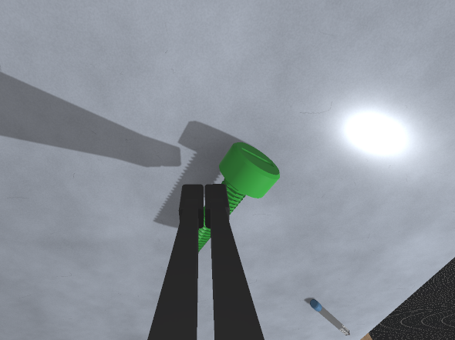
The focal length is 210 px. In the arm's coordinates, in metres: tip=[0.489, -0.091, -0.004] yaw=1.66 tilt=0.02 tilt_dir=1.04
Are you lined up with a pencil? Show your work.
Pencil: at (328, 316)
Spot straight below the gripper: (203, 170)
Error right in the image: about 0.132 m
Error up in the image: about -0.185 m
Image right, in the arm's axes = (cos(yaw), sin(yaw)) = (cos(1.66), sin(1.66)) = (-0.089, 0.996)
Image up, in the arm's axes = (-sin(yaw), cos(yaw)) = (-0.996, -0.089)
Move = error right * image right + error up * image up = 0.132 * (-0.089, 0.996) + (-0.185) * (-0.996, -0.089) = (0.173, 0.148) m
New position = tip + move = (0.489, -0.091) + (0.173, 0.148) = (0.662, 0.057) m
Length of the move = sqrt(0.173^2 + 0.148^2) = 0.228 m
Lined up (within 0.02 m)? 0.228 >= 0.02, so no
